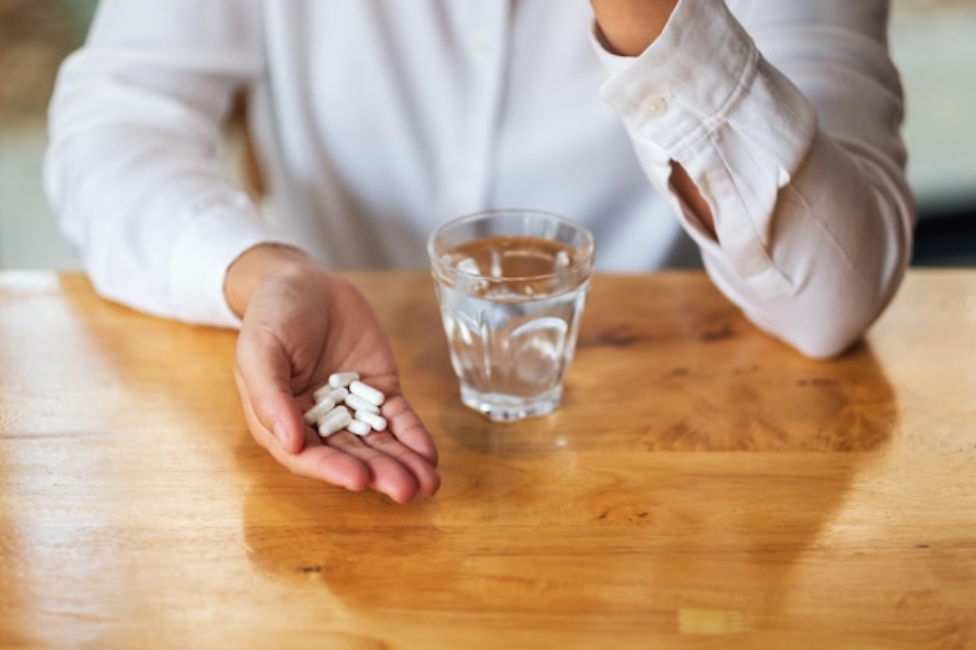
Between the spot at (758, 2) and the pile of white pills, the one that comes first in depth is the pile of white pills.
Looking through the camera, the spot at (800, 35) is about 99.8 centimeters away.
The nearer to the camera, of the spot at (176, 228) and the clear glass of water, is the clear glass of water.
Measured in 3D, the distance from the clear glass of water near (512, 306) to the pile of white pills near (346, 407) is 9.3 centimeters.
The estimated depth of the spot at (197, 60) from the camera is 111.9 centimeters.
